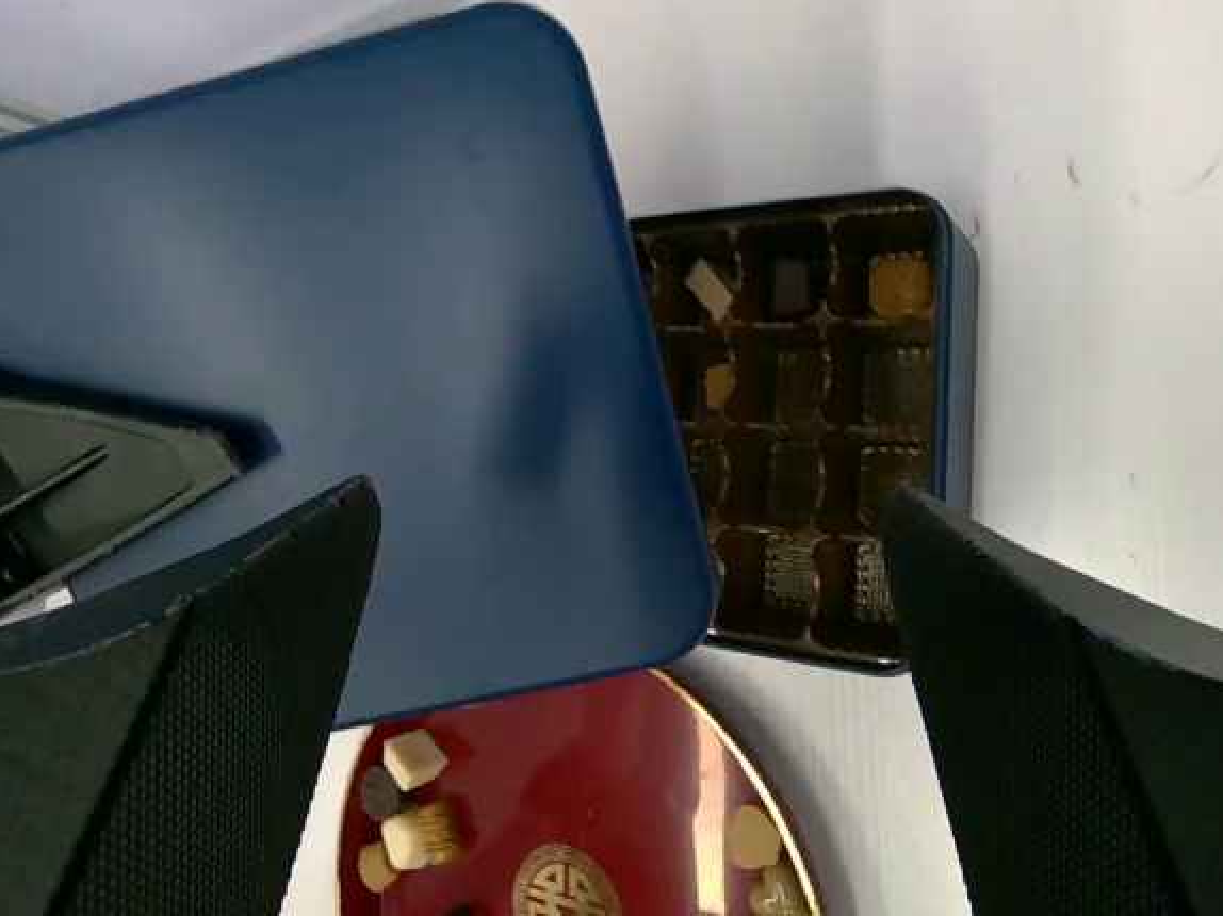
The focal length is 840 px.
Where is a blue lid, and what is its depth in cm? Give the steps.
Position in the image: (356, 246)
Edges: (242, 75), (406, 710)
Size in the image = sqrt((406 - 242)^2 + (710 - 75)^2) = 656 px
Physical size ≈ 18.1 cm
Distance = focal length * physical size / size in the image = 840 * 18.1 / 656 = 23.2 cm
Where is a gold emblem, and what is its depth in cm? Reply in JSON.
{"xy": [561, 882], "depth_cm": 42.7}
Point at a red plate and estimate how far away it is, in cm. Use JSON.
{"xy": [593, 793], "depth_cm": 42.2}
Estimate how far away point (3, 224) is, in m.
0.221
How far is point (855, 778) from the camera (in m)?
0.359
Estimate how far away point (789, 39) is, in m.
0.416
